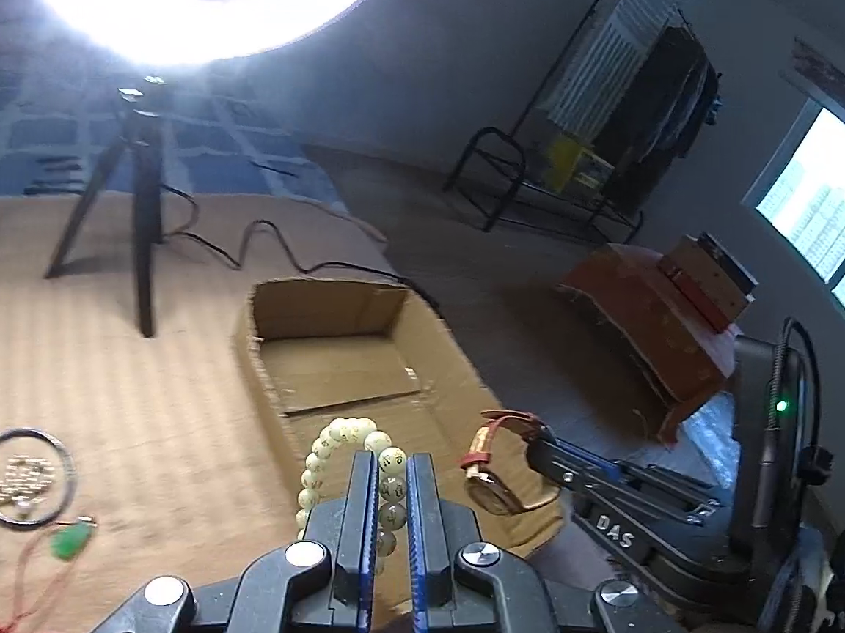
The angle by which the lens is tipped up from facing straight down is 60 degrees.
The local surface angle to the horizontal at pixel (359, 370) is 2 degrees.
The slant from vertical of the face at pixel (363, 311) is 5 degrees.
